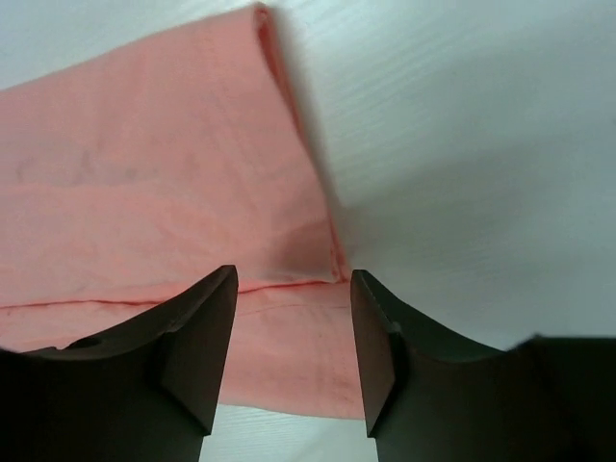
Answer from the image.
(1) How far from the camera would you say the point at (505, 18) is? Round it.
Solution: 13cm
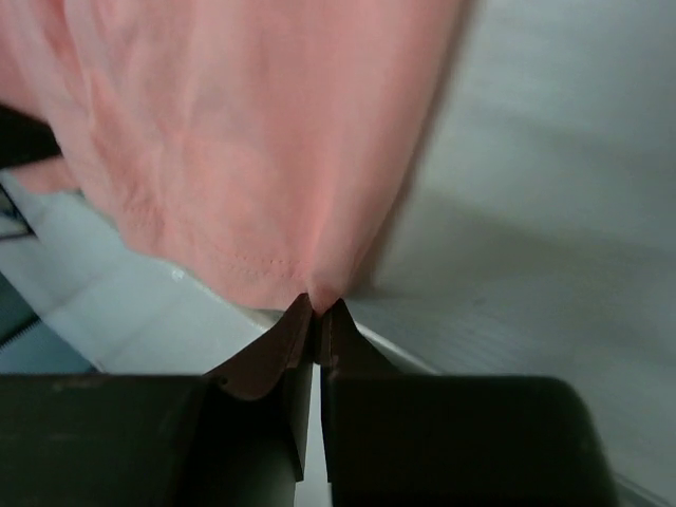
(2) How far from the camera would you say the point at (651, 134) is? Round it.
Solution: 7cm
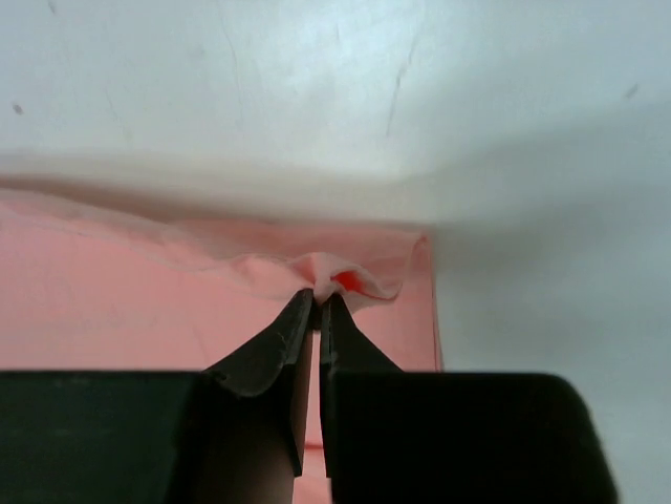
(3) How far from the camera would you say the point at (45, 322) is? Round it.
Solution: 34cm
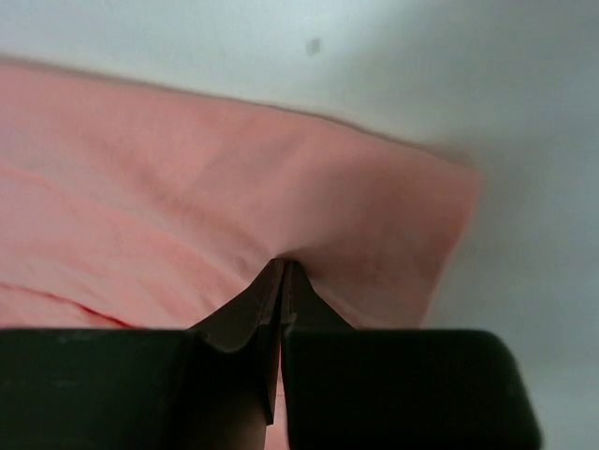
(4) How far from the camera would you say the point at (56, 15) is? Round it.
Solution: 12cm
